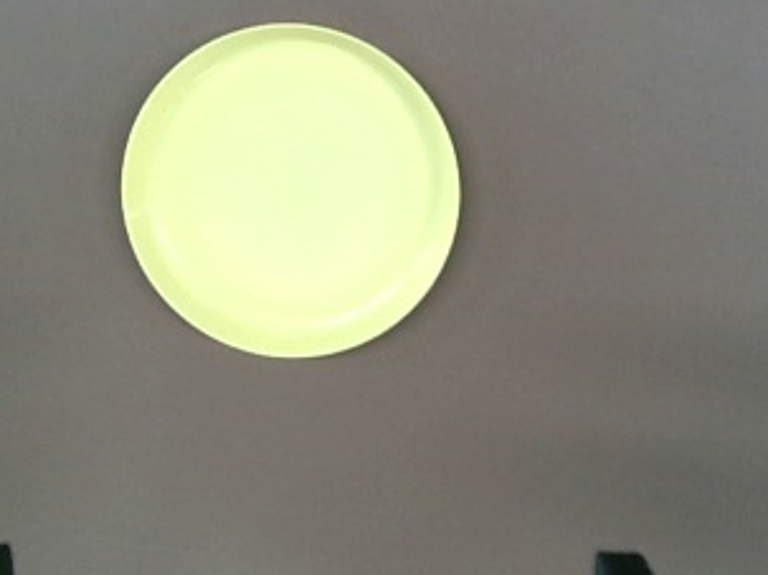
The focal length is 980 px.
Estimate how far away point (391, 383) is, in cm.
57.5
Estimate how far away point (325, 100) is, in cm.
54.0
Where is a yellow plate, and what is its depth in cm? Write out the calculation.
Pixel: (290, 191)
Edges: (120, 191), (462, 191)
Apparent size = 462 − 120 = 342 px
Physical size ≈ 18.9 cm
Depth = focal length × physical size ÷ apparent size = 980 × 18.9 ÷ 342 = 54.2 cm
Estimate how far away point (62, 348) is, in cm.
57.6
